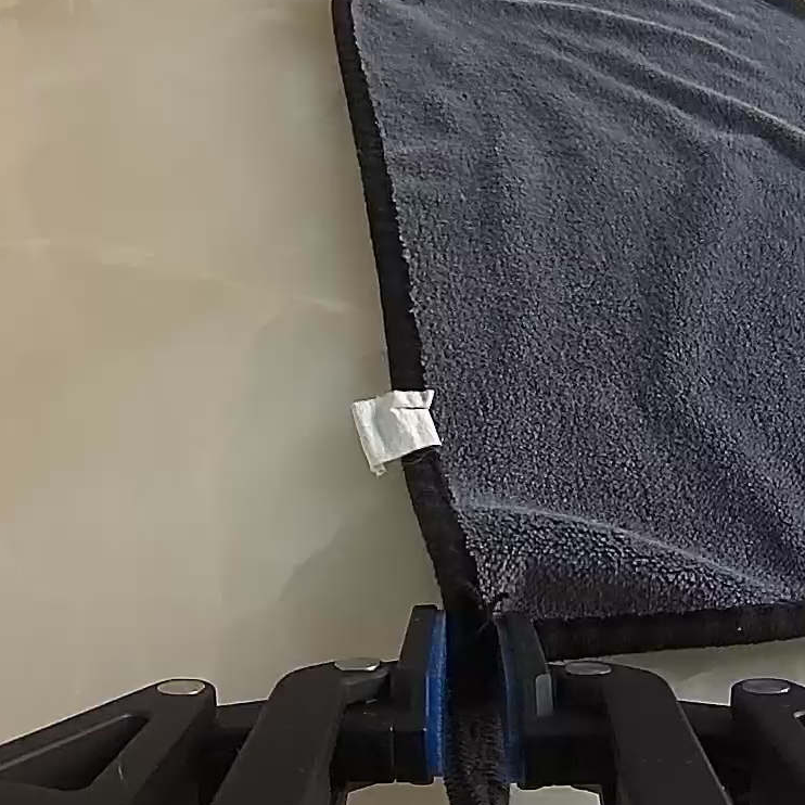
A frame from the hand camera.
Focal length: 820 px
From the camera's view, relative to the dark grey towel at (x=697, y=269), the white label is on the left.
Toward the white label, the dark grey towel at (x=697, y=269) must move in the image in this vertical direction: down.
